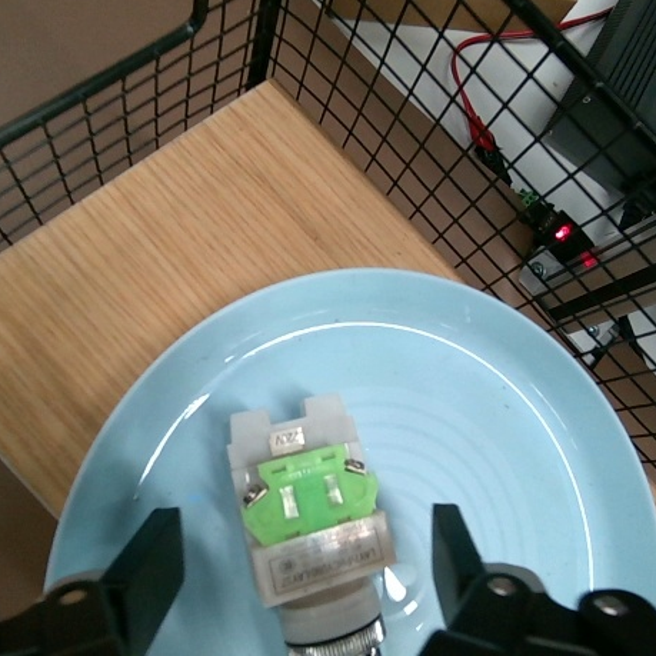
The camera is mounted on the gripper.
Q: what correction lines the end effector up with the pale blue plate at (496, 428)? horizontal and vertical
Reply in plain English.
A: To point right at the pale blue plate at (496, 428), I need to shift 6.4 cm right and 2.1 cm up.
Q: What advance is still needed to bring the fingertips level with the pale blue plate at (496, 428)? Reply in plain English.
A: Counting only the direction the gripper points, the pale blue plate at (496, 428) is ahead of the jaw tips by 3.1 cm.
Q: Gripper vs the red button at (310, 499) in the camera picture: move up or move down to point straight at it? Reply in plain English.
A: To point straight at the red button at (310, 499), the robot's hand shifts in its camera picture up.
Q: What lateral correction lines the TCP up with the red button at (310, 499)? Reply in plain English.
A: Measured sideways from the fingers, the position of the red button at (310, 499) is 0.2 cm right.
Q: distance from camera to the red button at (310, 499)? Reply in plain English.
A: Along the camera's viewing axis, the red button at (310, 499) is 14.4 cm out.
